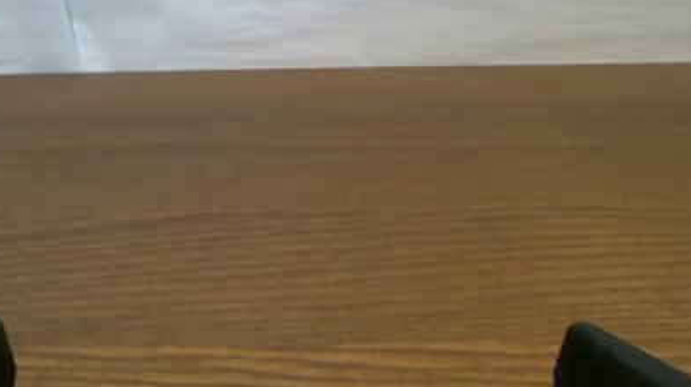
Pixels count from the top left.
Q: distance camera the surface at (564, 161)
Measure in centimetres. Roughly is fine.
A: roughly 48 centimetres
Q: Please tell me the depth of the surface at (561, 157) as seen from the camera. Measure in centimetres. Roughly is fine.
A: roughly 48 centimetres
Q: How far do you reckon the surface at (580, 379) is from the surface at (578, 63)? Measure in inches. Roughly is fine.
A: roughly 24 inches
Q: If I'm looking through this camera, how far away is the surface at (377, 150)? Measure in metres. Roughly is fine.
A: roughly 0.48 metres
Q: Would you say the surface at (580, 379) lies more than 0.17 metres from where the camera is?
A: no
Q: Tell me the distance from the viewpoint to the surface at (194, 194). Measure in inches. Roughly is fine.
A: roughly 17 inches
